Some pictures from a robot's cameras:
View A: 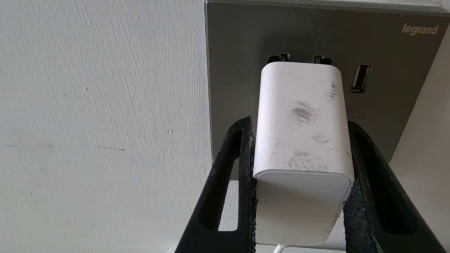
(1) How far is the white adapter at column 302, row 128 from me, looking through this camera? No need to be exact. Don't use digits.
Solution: Four inches
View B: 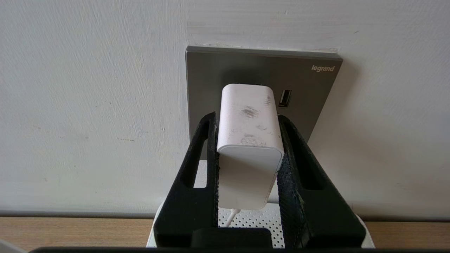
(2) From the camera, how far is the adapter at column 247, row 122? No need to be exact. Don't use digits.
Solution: Four inches
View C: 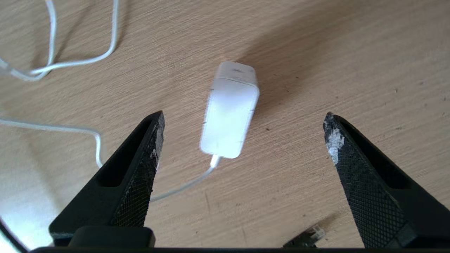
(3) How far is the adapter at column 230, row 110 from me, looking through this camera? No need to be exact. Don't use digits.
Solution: Six inches
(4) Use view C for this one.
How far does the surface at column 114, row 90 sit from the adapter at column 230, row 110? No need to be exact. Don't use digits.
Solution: Four inches
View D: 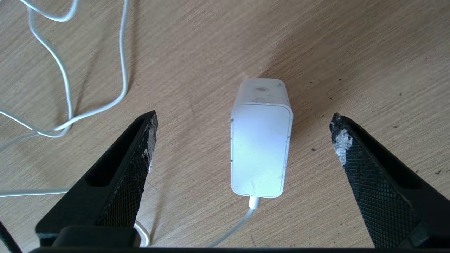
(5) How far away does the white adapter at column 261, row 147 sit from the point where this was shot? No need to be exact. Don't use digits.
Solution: Four inches
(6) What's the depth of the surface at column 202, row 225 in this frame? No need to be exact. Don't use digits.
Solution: Eight inches
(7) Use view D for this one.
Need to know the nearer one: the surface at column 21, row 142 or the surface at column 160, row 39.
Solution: The surface at column 160, row 39
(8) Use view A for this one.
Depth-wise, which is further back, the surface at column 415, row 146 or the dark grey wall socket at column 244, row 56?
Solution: The surface at column 415, row 146
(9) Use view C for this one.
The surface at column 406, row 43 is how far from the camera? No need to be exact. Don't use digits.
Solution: Seven inches
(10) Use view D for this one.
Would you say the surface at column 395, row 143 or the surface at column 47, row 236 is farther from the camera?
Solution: The surface at column 395, row 143
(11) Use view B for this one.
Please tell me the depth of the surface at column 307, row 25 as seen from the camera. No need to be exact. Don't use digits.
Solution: Five inches
